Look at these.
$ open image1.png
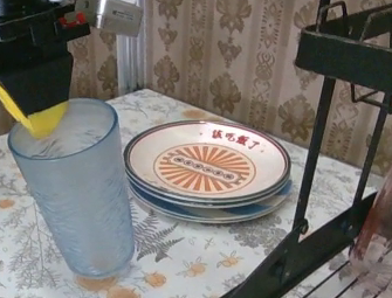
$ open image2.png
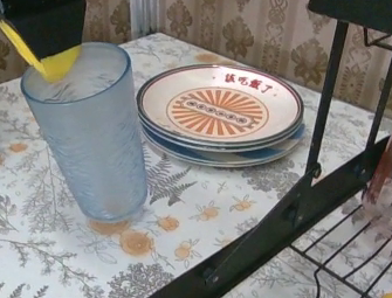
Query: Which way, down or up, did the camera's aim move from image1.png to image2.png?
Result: Down.
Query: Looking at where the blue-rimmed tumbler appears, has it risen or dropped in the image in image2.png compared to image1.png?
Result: Risen.
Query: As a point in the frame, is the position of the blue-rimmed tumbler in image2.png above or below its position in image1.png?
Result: Above.
